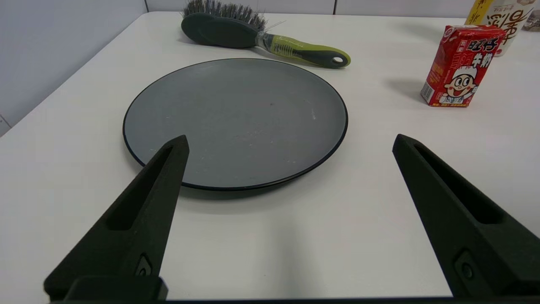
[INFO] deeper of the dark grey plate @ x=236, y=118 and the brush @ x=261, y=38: The brush
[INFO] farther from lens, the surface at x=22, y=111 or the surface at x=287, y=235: The surface at x=22, y=111
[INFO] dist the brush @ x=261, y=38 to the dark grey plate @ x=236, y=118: 186 mm
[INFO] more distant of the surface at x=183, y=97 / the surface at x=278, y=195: The surface at x=183, y=97
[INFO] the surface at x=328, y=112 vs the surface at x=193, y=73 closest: The surface at x=328, y=112
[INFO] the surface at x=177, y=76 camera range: 331 mm
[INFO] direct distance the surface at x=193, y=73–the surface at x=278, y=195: 208 mm
